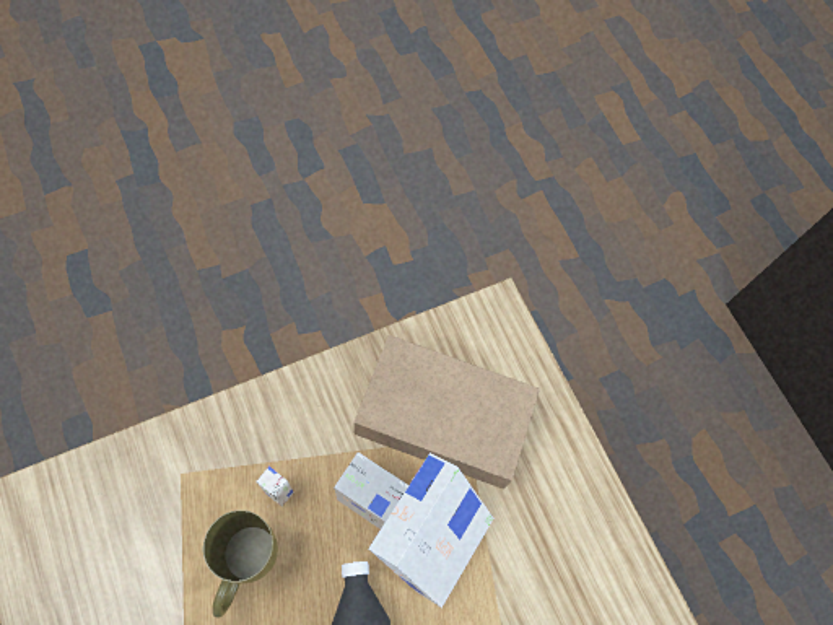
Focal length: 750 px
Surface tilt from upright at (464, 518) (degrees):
28
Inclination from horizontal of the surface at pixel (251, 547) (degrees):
0
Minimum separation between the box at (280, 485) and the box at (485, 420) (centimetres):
10.1
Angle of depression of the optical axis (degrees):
67
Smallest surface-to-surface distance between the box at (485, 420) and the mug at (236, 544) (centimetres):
14.7
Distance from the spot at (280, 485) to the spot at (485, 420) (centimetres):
24.8
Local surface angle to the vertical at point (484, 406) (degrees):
90
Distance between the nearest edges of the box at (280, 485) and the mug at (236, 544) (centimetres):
2.6
